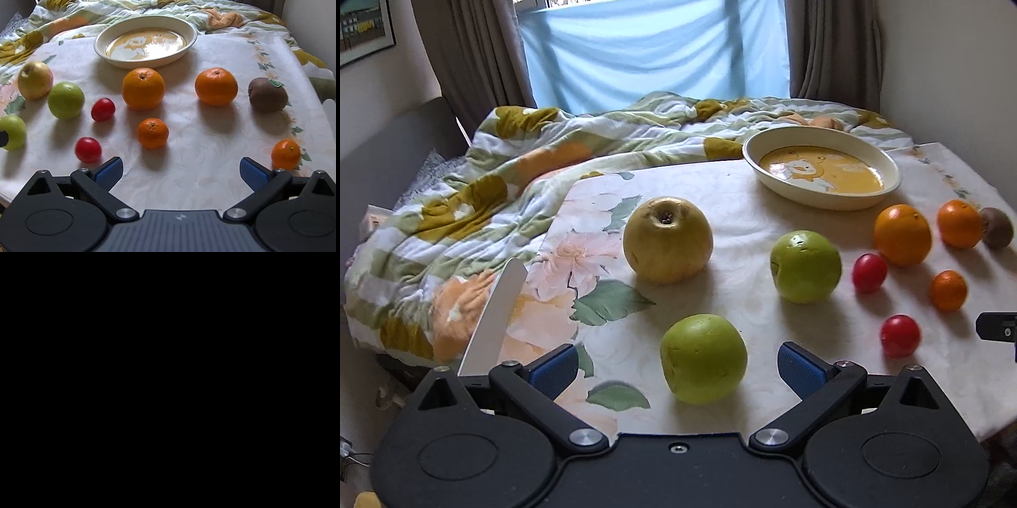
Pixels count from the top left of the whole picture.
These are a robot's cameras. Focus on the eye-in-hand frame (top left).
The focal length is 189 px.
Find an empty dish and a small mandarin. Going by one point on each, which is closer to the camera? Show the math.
Empty dish: pixel (146, 41), depth ≈ 35.8 cm
Small mandarin: pixel (153, 132), depth ≈ 19.7 cm
Depths: 19.7 < 35.8
Closer to the camera: small mandarin
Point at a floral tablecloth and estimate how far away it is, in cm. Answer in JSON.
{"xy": [203, 135], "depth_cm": 22.5}
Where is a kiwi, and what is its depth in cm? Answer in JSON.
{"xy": [267, 95], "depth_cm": 22.8}
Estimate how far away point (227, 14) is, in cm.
84.9
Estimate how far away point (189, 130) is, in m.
0.230
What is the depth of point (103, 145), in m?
0.212
